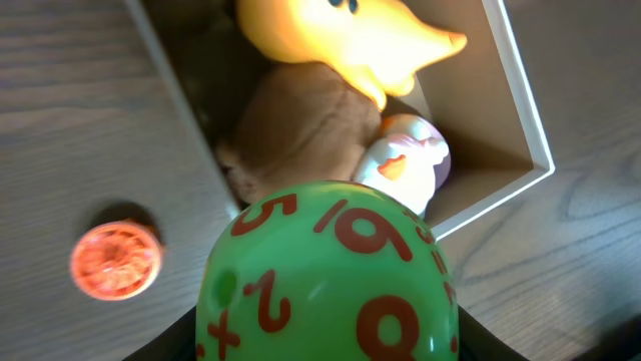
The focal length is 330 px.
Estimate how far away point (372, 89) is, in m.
0.21
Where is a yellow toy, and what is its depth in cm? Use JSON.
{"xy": [364, 35], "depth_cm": 20.1}
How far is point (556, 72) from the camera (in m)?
0.32
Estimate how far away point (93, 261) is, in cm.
20.6
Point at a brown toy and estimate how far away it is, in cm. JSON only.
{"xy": [303, 135], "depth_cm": 17.9}
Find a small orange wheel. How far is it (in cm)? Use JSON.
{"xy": [116, 256], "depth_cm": 20.9}
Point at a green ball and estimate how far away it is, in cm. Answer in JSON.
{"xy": [326, 289], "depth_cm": 6.0}
